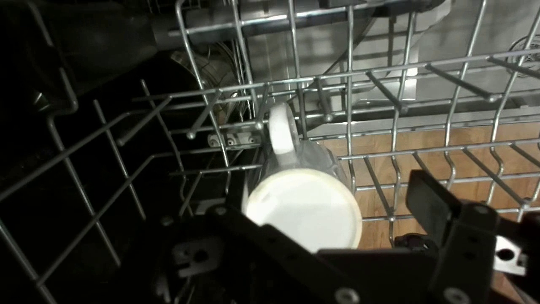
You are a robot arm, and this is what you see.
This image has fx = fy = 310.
Operator: How long is the handle at (282, 125) please in centimeters?
Robot: 4.5cm
Operator: Compare the depth of the mug at (301, 201) and the dishwasher at (407, 63); which is closer to the camera?
Robot: the mug
Operator: What is the depth value of the handle at (282, 125) in centimeters?
Robot: 20.9cm
